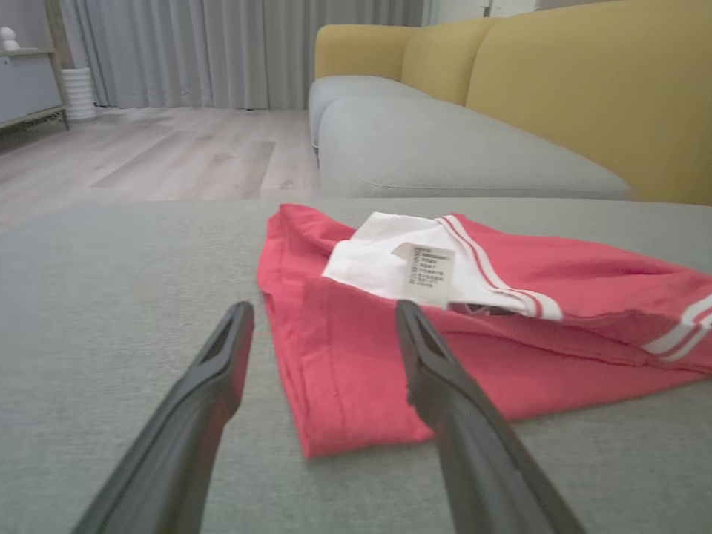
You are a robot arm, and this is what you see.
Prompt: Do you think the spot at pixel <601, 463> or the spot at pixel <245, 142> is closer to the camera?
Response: the spot at pixel <601, 463>

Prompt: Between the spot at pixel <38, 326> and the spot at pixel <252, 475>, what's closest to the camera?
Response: the spot at pixel <252, 475>

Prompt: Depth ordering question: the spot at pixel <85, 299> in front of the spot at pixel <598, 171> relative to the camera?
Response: yes

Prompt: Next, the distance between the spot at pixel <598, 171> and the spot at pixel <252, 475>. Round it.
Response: 0.84 metres

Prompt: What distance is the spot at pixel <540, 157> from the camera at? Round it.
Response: 0.76 metres

